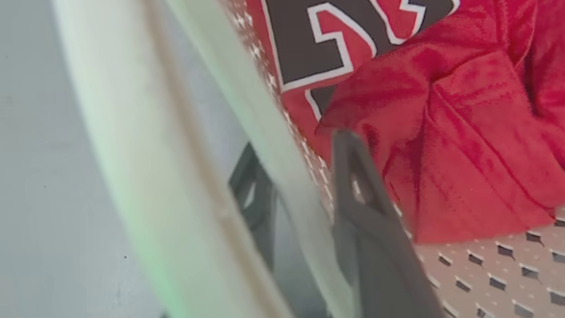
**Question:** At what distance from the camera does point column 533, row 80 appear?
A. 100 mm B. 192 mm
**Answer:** B.

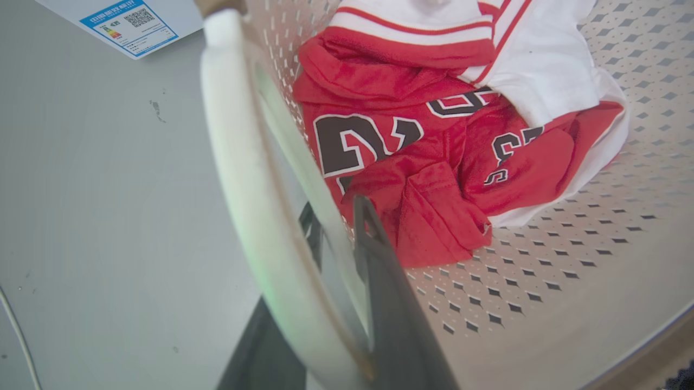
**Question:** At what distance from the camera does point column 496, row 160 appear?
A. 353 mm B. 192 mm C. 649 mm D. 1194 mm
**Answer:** B.

